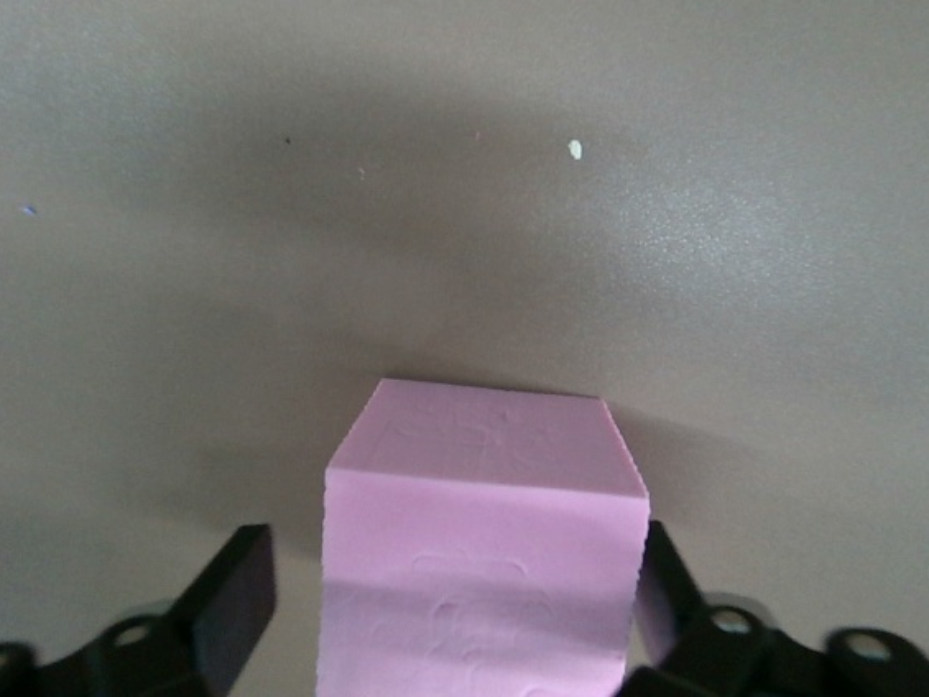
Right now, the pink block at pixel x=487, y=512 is 49mm from the gripper tips.
